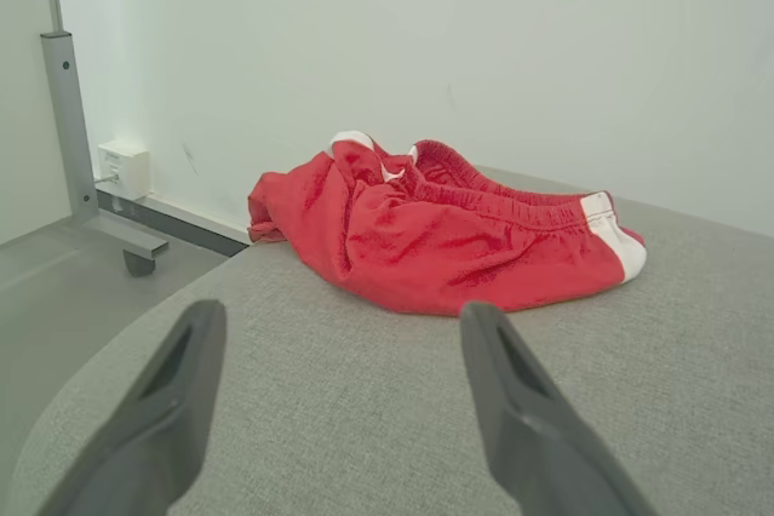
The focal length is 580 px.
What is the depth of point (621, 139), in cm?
66.1
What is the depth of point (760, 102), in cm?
58.3
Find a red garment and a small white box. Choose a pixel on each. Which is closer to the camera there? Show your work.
Red garment: at (414, 233), depth ≈ 35.9 cm
Small white box: at (124, 158), depth ≈ 100.1 cm
Comparison: 35.9 < 100.1
Closer: red garment
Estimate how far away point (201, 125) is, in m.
0.954
